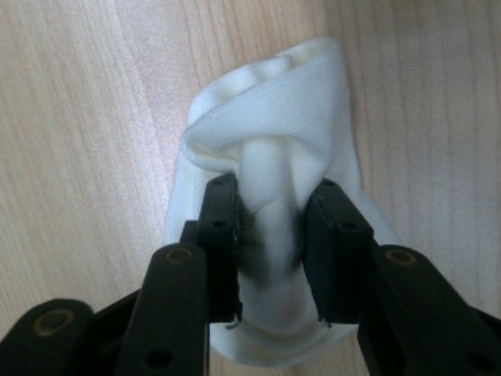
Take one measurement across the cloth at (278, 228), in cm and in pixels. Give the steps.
Actual span ≈ 8.8 cm
Endpoints: (231, 72), (315, 351)
Apparent span = sqrt((315 - 231)^2 + (351 - 72)^2) = 291 px
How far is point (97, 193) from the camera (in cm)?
12.8
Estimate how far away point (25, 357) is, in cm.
5.1
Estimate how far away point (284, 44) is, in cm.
11.0
